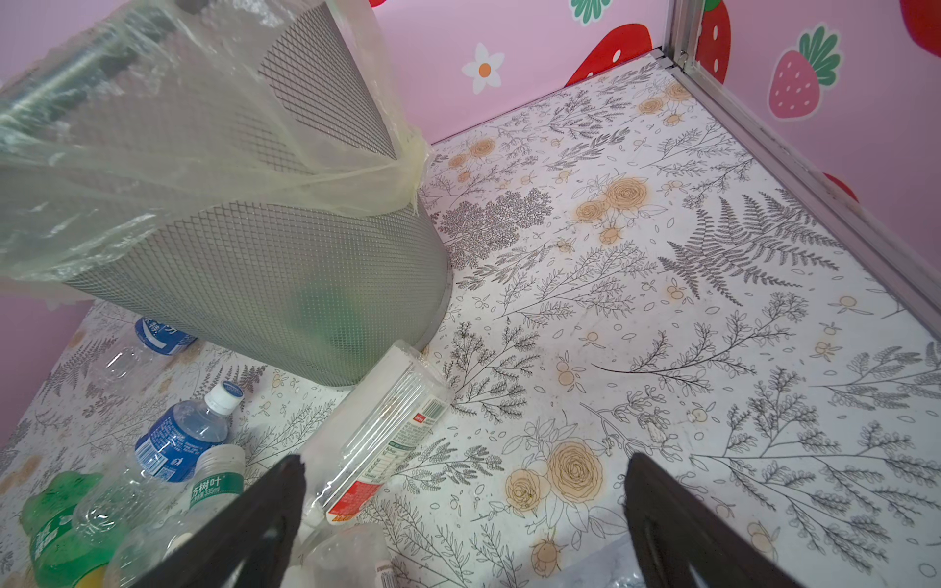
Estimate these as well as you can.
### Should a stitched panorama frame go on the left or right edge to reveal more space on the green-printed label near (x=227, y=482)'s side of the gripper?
left

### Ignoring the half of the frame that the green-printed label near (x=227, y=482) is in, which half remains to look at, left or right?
right

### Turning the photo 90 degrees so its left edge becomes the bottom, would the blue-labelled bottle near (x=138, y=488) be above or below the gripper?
below

